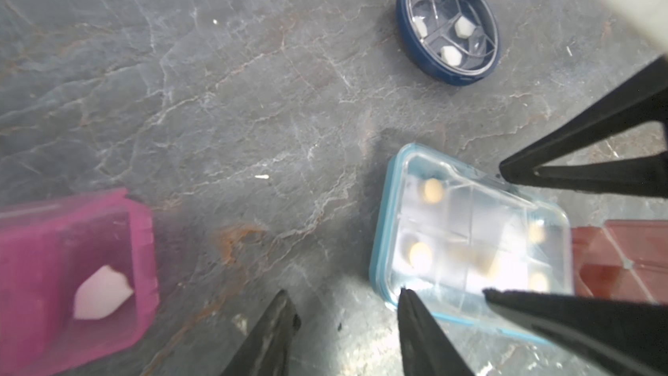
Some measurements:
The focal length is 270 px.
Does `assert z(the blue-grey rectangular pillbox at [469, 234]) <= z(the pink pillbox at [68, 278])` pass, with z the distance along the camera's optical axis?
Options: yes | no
no
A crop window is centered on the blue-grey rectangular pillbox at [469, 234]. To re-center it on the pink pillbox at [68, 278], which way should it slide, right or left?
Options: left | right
left
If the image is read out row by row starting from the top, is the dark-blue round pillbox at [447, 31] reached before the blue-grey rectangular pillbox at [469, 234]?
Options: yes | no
yes
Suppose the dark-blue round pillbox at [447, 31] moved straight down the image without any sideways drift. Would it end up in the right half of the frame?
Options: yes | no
yes
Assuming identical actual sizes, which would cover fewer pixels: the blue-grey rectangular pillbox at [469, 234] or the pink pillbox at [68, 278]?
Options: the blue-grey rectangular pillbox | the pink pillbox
the blue-grey rectangular pillbox
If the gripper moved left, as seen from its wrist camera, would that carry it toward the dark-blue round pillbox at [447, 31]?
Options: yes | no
no
